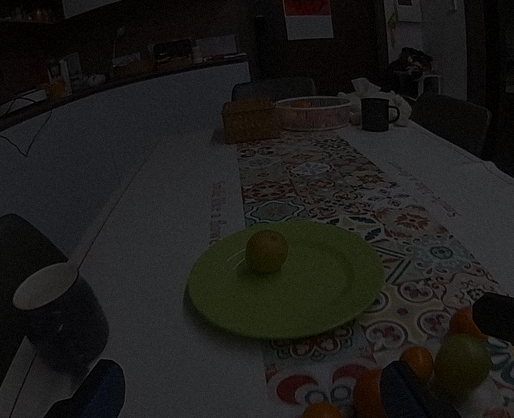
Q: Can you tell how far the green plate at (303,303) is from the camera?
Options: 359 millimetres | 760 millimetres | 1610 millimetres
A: 359 millimetres
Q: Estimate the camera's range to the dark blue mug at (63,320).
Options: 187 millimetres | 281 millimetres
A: 281 millimetres
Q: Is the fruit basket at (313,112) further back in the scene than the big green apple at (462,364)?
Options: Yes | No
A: Yes
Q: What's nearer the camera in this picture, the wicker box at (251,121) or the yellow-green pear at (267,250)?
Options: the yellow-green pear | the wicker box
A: the yellow-green pear
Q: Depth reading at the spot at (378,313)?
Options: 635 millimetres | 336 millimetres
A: 336 millimetres
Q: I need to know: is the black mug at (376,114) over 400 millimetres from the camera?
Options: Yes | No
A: Yes
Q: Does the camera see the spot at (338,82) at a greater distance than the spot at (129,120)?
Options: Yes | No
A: Yes
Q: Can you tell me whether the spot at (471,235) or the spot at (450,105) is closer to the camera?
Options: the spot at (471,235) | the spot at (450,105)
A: the spot at (471,235)
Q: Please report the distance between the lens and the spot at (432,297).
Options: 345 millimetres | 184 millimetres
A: 345 millimetres
